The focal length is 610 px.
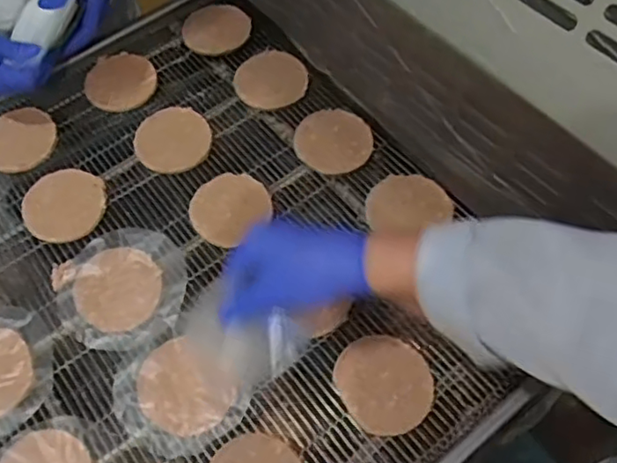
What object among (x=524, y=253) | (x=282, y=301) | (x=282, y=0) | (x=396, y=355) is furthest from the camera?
(x=282, y=0)

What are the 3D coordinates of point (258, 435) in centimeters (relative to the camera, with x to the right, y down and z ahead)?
(-4.2, 17.0, 51.0)

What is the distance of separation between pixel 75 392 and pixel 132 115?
1.045ft

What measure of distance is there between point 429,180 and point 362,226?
0.274 feet

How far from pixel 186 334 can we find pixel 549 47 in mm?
381

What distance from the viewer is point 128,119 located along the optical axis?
69.9 centimetres

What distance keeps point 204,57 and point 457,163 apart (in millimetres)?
369

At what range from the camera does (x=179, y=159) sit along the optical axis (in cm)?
66.5

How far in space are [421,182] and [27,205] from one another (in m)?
0.407

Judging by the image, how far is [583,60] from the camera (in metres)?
0.406

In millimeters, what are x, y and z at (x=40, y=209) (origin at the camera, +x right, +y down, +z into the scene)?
(-278, -23, 629)

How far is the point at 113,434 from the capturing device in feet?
1.711

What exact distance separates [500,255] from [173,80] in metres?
0.480

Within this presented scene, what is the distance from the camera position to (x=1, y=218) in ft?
2.098

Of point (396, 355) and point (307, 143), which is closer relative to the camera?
point (396, 355)

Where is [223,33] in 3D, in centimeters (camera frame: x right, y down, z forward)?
(-10.7, -25.0, 76.4)

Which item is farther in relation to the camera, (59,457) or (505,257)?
(59,457)

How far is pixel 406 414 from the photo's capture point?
516 mm

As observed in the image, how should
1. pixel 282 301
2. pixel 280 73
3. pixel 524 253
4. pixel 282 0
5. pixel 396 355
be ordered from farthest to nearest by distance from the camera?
pixel 280 73 > pixel 282 0 > pixel 396 355 > pixel 282 301 > pixel 524 253

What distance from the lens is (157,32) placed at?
30.72 inches

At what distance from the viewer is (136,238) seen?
0.620 meters

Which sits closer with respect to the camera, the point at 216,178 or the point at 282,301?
the point at 282,301

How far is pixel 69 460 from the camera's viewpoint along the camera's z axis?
0.509m
